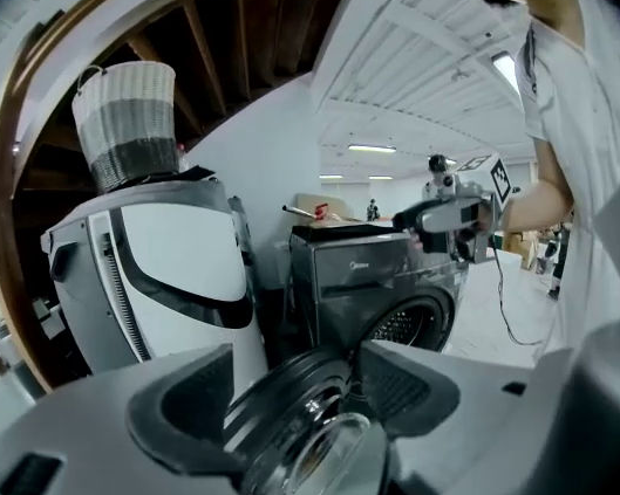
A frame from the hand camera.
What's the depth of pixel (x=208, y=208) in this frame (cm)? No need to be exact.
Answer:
about 45 centimeters
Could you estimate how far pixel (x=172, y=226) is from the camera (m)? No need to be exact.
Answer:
about 0.38 meters
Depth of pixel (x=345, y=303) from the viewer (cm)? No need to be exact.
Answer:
about 42 centimeters
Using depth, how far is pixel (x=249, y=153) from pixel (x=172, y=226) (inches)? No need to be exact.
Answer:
about 59 inches
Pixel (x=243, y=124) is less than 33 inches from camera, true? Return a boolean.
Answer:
false
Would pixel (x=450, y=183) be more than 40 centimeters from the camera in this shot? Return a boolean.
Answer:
false
